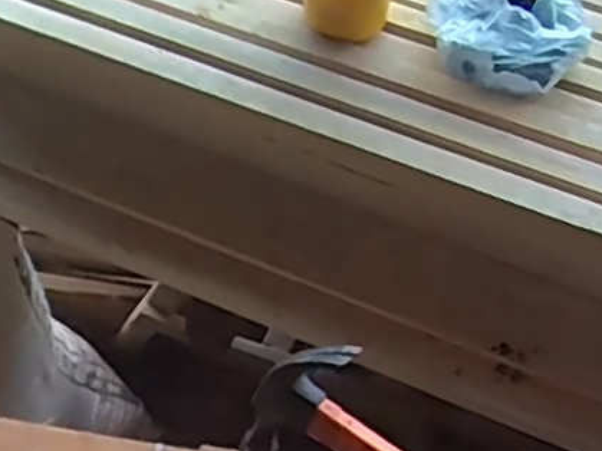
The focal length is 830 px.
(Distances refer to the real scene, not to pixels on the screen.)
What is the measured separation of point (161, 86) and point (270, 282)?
0.23 m

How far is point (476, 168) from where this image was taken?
78.9 centimetres

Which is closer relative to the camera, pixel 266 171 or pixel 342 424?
pixel 342 424

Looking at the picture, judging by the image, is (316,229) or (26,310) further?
(26,310)

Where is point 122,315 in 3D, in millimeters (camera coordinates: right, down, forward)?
(-338, 170, 1584)

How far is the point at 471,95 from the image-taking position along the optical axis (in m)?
0.84

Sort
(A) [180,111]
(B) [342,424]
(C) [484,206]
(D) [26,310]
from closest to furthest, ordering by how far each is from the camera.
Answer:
(B) [342,424] < (C) [484,206] < (A) [180,111] < (D) [26,310]

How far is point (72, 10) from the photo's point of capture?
888 millimetres

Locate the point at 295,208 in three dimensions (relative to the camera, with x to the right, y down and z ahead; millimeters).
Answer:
(-6, -19, 929)

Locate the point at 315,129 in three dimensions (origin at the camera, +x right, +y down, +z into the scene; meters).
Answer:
(0.014, -0.094, 0.810)

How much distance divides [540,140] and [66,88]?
1.681 ft

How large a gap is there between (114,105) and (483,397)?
0.50m

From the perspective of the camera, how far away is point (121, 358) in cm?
153.5

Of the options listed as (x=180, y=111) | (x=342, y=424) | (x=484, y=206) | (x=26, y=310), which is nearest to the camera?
(x=342, y=424)

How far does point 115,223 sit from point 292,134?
0.21 m

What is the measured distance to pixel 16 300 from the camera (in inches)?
44.12

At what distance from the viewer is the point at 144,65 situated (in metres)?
0.85

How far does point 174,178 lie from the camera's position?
962 millimetres

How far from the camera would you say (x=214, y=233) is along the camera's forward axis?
100.4 centimetres

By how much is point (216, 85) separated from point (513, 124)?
0.991ft

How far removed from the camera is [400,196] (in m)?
0.83

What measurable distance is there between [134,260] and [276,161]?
0.18 meters

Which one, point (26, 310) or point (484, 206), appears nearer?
point (484, 206)
